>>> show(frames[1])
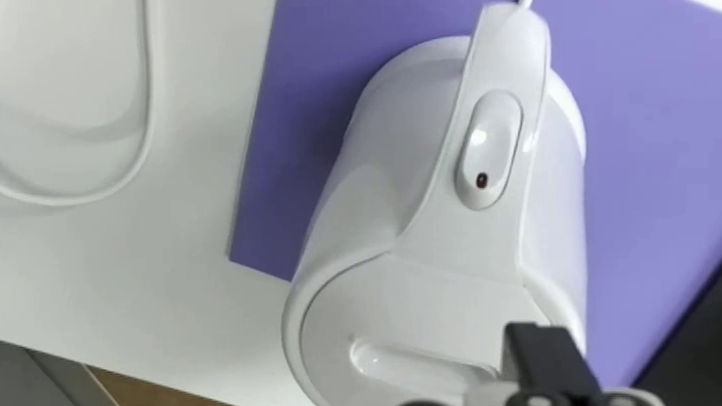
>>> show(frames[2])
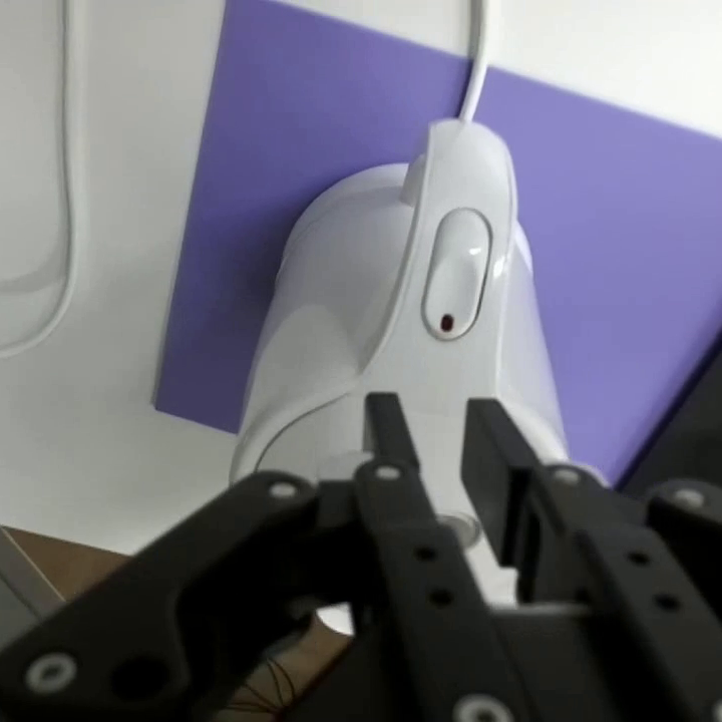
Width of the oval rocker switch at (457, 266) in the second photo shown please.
1.7cm
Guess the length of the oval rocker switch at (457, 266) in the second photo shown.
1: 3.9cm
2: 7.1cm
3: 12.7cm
1
